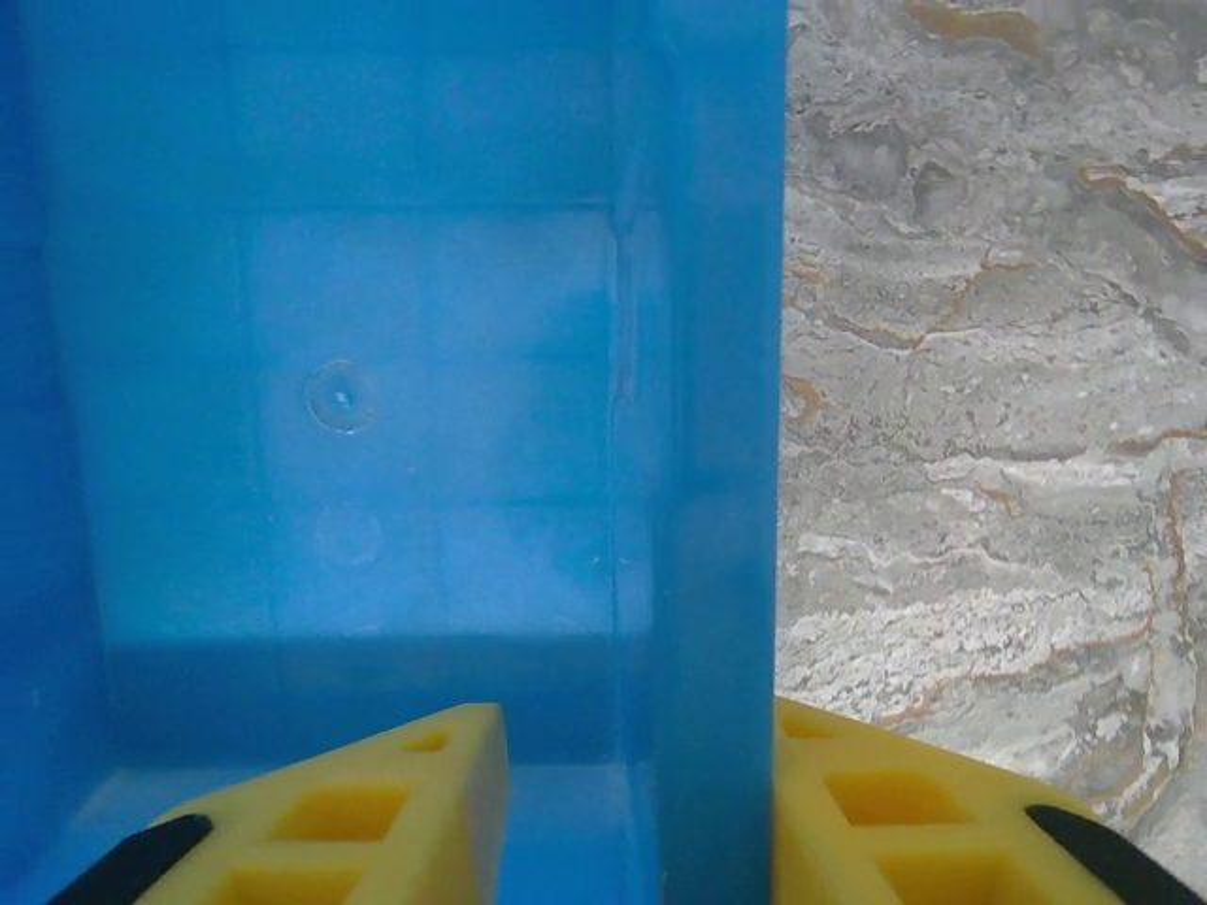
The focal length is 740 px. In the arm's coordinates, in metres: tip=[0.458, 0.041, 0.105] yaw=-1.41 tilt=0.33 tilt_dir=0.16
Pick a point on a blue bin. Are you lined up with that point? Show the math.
Blue bin: at (698, 474)
Spot straight below the gripper: (614, 732)
Error right in the picture ≈ 0.007 m
Error up in the picture ≈ 0.037 m
Picture right, in the arm's axes = (cos(yaw), sin(yaw)) = (cos(-1.41), sin(-1.41)) = (0.160, -0.987)
Picture up, in the arm's axes = (-sin(yaw), cos(yaw)) = (0.987, 0.160)
Move = error right × picture right + error up × picture up = 0.007 × (0.160, -0.987) + 0.037 × (0.987, 0.160) = (0.038, -0.001) m
New position = tip + move = (0.458, 0.041) + (0.038, -0.001) = (0.496, 0.040) m
Distance to move = √(0.038² + (-0.001)²) = 0.038 m
Lined up (within 0.02 m)? 0.038 ≥ 0.02, so no
